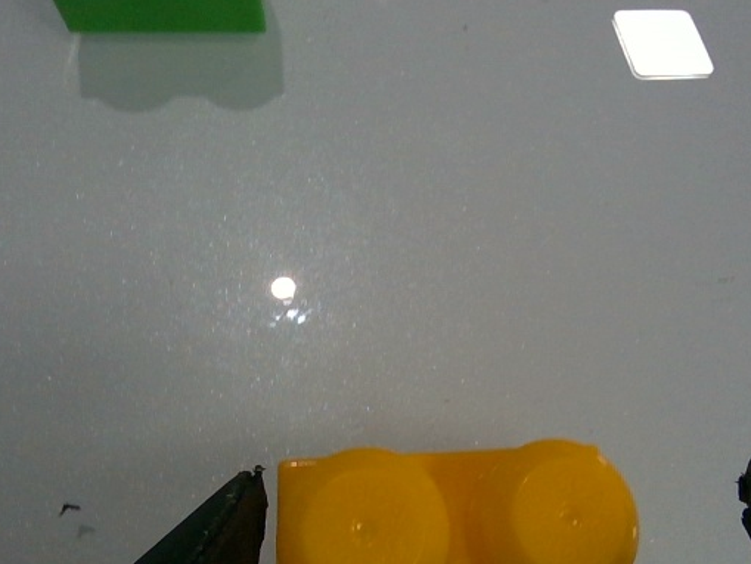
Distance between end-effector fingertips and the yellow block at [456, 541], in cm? 1.4
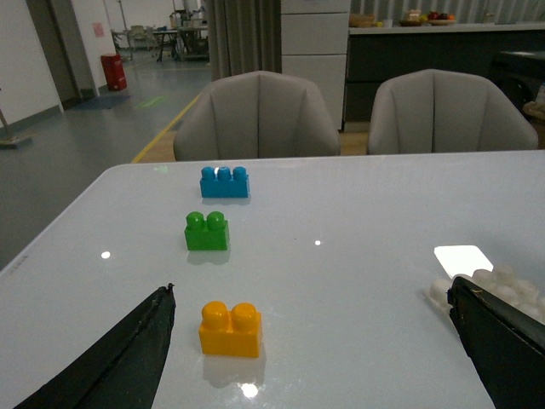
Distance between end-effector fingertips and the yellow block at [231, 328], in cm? 28.1
